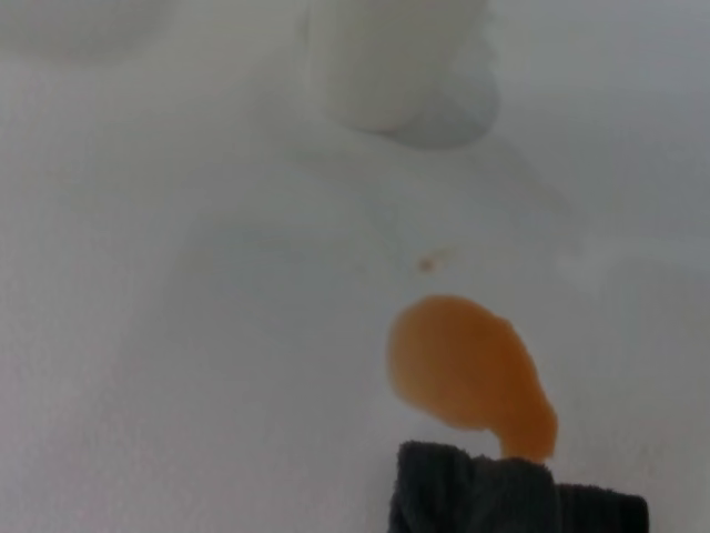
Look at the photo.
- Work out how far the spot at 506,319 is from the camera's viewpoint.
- 24.9 centimetres.
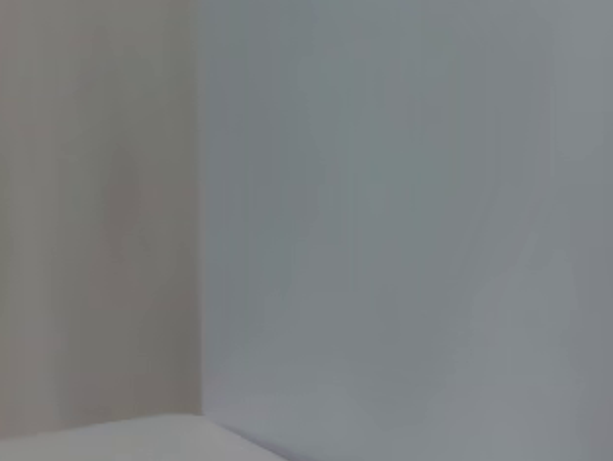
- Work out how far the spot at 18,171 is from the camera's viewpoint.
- 140.1 centimetres.
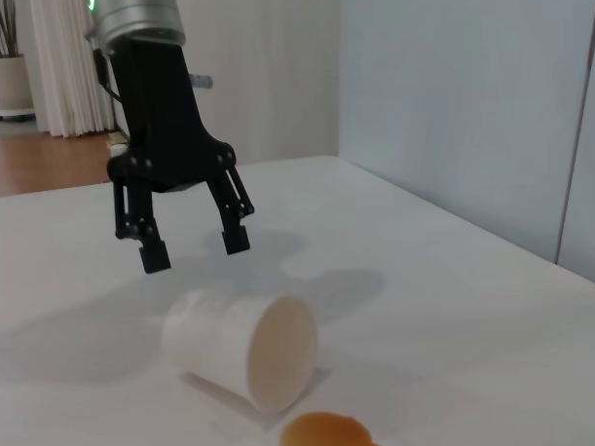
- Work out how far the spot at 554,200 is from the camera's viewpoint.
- 54.1 centimetres.
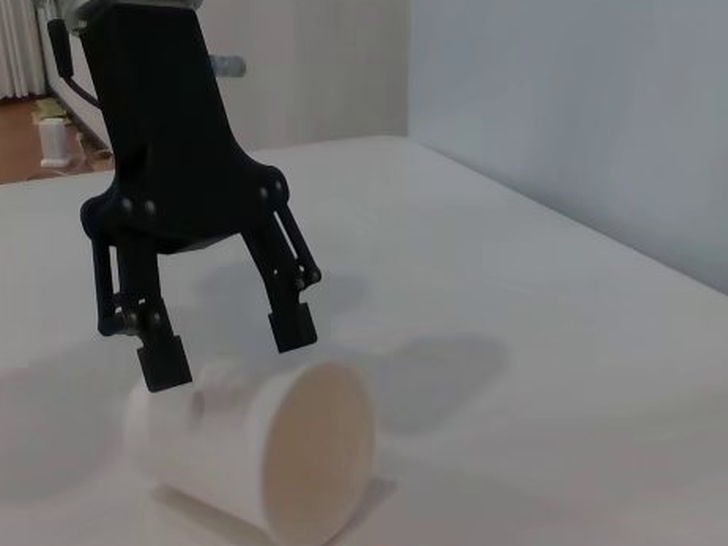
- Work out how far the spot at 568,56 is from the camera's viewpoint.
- 66.0 centimetres.
